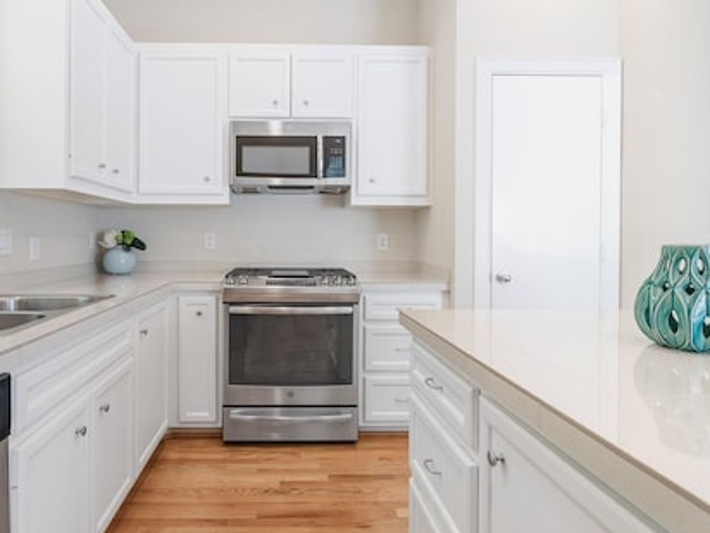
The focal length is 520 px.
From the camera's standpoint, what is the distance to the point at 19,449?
115 centimetres

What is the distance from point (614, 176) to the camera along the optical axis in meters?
3.03

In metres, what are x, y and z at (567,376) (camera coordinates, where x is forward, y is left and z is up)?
(0.95, -0.35, -0.19)

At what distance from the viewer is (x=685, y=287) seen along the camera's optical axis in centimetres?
114

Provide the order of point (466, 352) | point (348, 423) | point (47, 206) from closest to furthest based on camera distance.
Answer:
point (466, 352) < point (47, 206) < point (348, 423)

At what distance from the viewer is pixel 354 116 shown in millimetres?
3235

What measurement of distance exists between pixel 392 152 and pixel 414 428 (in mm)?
2004

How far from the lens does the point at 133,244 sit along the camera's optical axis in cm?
313

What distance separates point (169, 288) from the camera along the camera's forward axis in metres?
2.80

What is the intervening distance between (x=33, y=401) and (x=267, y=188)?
2.25 metres

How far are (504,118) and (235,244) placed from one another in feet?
6.09

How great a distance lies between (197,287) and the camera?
2895 millimetres

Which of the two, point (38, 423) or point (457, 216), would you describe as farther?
point (457, 216)

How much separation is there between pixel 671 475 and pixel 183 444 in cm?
272

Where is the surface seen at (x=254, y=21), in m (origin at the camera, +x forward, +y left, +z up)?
(3.45, 0.69, 1.68)

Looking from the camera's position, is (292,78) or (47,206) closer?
(47,206)

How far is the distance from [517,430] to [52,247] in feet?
8.13

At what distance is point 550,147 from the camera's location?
2981 millimetres

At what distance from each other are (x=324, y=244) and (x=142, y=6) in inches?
80.8

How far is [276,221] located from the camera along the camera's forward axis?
3.56 metres

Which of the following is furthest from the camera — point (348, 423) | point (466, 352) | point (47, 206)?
point (348, 423)

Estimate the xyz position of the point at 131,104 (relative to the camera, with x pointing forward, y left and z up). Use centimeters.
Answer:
(295, 134, 97)

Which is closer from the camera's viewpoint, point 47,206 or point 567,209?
point 47,206
